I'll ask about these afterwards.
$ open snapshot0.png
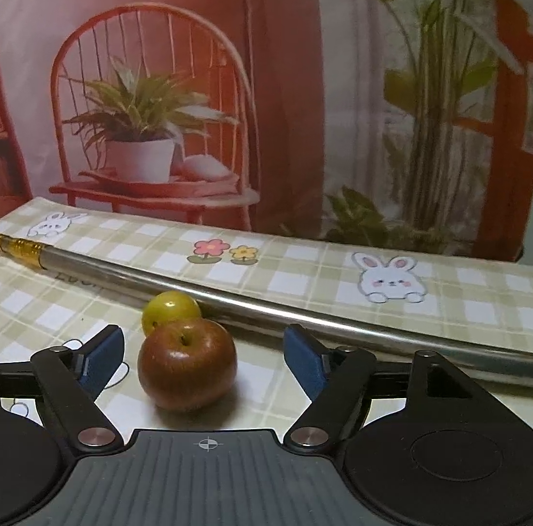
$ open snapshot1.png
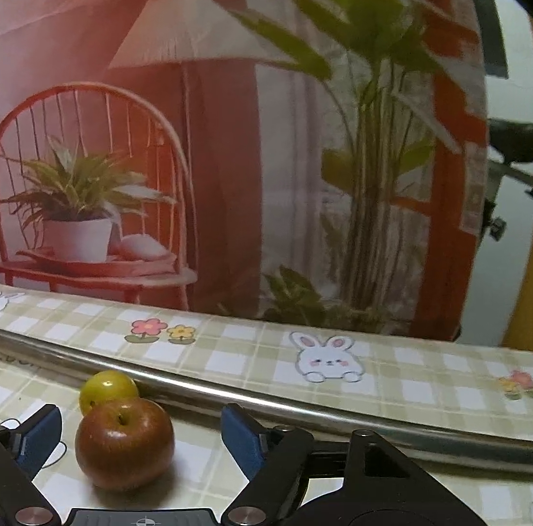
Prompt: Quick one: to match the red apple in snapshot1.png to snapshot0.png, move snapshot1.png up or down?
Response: up

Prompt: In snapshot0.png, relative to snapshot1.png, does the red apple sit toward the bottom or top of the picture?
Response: top

